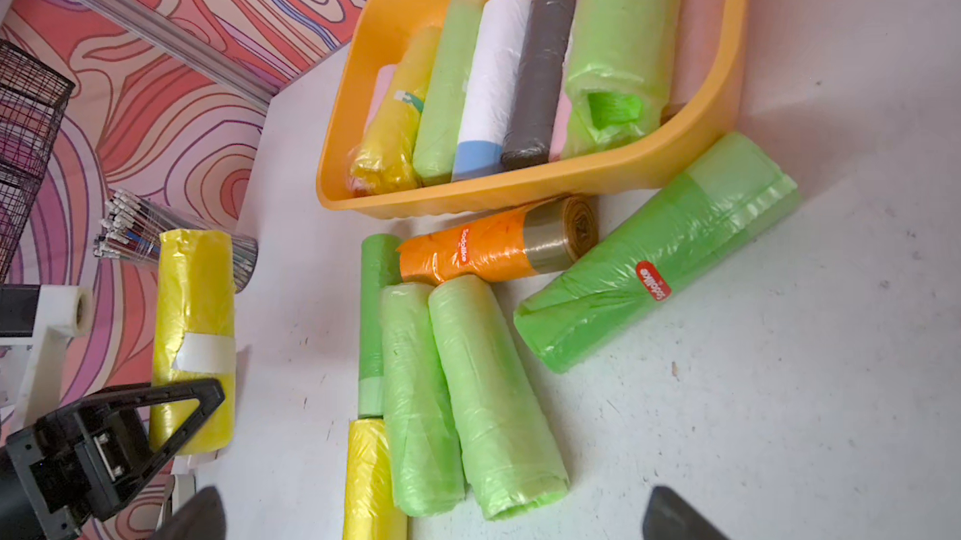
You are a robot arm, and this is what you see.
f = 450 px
Query: gripper close to the bright green roll at (722, 203): should it move right or left to line up?
Result: Right.
Query: Should the gripper go down or up in the frame to widen its gap from the bright green roll at (722, 203)?
Result: Down.
Query: Quick one: in the image, is the bright green roll at (722, 203) right of the labelled green roll at (425, 464) or left of it?
Result: Right.
Query: With the bright green roll at (722, 203) as the reference, is the labelled green roll at (425, 464) down or up on screen?
Result: Down.
